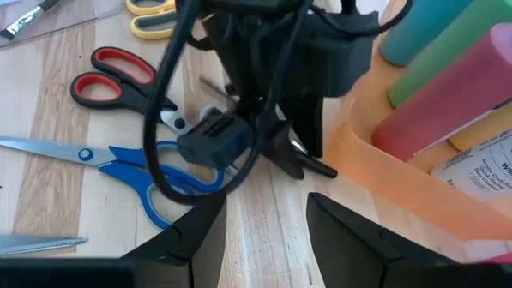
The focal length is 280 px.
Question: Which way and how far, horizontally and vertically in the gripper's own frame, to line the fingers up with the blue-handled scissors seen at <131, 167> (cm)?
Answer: left: 11, down: 4

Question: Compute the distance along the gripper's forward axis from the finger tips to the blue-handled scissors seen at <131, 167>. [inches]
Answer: 5

